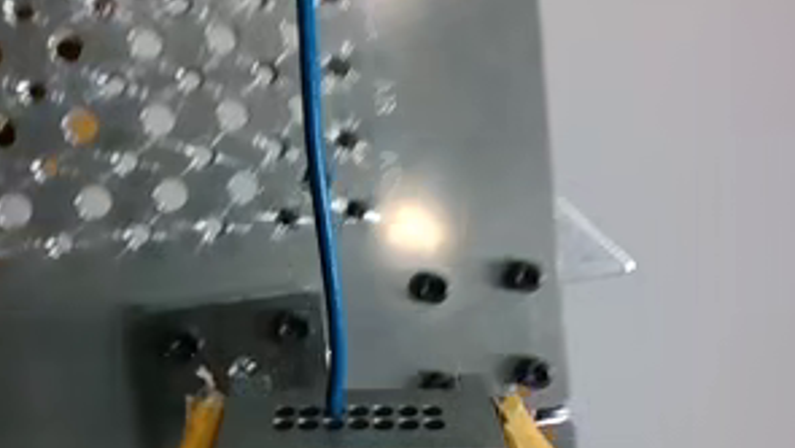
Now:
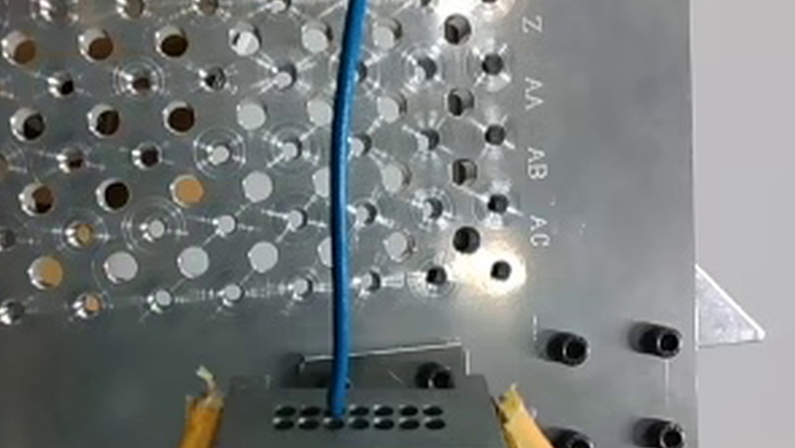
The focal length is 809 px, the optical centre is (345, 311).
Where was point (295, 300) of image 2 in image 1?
[133, 250]
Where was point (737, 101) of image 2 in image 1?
[592, 28]
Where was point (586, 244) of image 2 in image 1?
[440, 179]
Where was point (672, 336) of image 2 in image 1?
[533, 271]
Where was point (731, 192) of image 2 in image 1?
[592, 123]
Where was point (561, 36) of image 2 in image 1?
out of view
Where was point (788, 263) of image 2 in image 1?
[653, 194]
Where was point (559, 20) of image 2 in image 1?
out of view
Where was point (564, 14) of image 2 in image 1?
out of view
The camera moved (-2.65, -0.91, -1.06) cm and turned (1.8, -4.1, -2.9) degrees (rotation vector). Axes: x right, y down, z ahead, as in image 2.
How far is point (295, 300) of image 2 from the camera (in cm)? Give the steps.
In image 1: (133, 250)
Lens distortion: small
Corrected for the turn = (133, 250) rotated by (-1.8, 4.1, 2.9) degrees = (197, 267)
Disparity in x = 197 - 295 = -98 px
Pixels from centre = 197 - 345 = -148 px
Depth = (focal length * move right - pixels from centre * move ahead) / disparity = (809 * (-2.65) - (-148) * (-1.06)) / (-98) = (-2143.85 - 156.88) / (-98) = -2300.73 / (-98) = 23.5 cm
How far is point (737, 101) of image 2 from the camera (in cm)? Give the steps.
In image 1: (592, 28)
Lens distortion: small
Corrected for the turn = (592, 28) rotated by (-1.8, 4.1, 2.9) degrees = (668, 64)
Disparity in x = 668 - 737 = -69 px
Pixels from centre = 668 - 345 = 323 px
Depth = (focal length * move right - pixels from centre * move ahead) / disparity = (809 * (-2.65) - 323 * (-1.06)) / (-69) = (-2143.85 - (-342.38)) / (-69) = -1801.47 / (-69) = 26.1 cm
